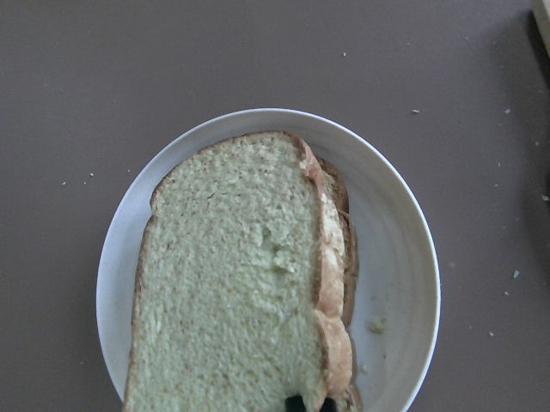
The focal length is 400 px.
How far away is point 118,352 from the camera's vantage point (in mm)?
242

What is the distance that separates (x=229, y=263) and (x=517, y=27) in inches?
7.77

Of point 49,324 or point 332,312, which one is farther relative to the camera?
point 49,324

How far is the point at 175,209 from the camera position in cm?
21.8

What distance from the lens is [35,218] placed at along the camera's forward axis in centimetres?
32.1

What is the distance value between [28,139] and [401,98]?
0.306 m

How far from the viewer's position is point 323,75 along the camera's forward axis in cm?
25.0

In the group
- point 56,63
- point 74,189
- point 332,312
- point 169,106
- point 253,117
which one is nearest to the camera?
point 332,312

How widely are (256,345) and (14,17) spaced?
40.0 cm

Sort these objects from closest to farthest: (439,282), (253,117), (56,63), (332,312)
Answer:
(332,312) < (439,282) < (253,117) < (56,63)

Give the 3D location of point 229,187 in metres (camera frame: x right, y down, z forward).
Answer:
(-0.024, -0.009, 0.206)

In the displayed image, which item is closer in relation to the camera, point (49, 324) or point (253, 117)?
point (253, 117)

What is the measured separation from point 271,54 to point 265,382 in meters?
0.201

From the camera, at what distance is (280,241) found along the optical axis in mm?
185

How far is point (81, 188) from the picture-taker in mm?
308

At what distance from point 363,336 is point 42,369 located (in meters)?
0.240

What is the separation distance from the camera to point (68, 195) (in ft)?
1.023

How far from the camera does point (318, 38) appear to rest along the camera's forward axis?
256 millimetres

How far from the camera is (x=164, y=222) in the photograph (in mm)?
219

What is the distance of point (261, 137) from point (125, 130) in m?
0.144

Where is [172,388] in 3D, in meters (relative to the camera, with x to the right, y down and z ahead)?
(-0.049, 0.087, 0.187)

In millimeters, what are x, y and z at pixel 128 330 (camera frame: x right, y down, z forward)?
(-92, 79, 248)

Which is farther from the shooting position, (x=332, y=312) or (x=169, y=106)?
(x=169, y=106)
